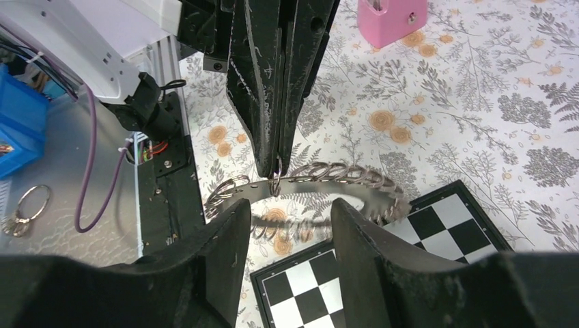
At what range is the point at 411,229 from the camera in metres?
0.382

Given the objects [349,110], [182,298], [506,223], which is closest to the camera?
[182,298]

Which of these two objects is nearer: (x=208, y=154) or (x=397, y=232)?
(x=397, y=232)

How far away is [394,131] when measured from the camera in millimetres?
470

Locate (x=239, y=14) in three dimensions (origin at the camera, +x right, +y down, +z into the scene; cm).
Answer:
(-3.0, -8.7, 16.7)

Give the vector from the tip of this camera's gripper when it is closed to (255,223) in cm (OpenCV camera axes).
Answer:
(-5.7, 7.1, 31.9)

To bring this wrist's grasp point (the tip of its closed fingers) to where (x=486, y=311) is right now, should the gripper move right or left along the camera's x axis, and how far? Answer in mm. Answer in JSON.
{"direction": "right", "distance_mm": 25}

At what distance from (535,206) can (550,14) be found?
33.8 centimetres

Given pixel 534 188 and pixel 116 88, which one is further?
pixel 116 88

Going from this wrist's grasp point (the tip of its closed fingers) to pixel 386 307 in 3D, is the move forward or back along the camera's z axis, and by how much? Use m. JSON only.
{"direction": "back", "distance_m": 0.087}

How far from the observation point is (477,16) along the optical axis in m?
0.518

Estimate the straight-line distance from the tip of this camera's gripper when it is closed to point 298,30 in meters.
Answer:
0.090

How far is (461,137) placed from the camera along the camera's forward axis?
17.14 inches

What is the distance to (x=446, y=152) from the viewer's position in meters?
0.432

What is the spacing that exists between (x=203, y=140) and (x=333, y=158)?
0.856 ft

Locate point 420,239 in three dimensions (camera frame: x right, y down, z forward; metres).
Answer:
(0.164, 0.092, 0.374)

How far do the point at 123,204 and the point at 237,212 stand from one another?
1.761 ft

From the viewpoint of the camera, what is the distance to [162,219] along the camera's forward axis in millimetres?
519

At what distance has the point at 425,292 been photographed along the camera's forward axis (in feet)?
0.161

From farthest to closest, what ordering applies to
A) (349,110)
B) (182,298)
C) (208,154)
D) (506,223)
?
(208,154), (349,110), (506,223), (182,298)

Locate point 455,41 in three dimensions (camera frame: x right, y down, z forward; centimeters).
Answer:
(28.3, -21.9, 50.9)

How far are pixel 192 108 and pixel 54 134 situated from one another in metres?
0.388

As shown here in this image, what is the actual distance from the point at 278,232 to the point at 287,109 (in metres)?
0.325

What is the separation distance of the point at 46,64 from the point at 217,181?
55.7 centimetres

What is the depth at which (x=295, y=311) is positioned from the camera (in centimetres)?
38.0

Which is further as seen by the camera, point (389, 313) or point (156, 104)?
point (156, 104)

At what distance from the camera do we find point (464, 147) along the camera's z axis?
428mm
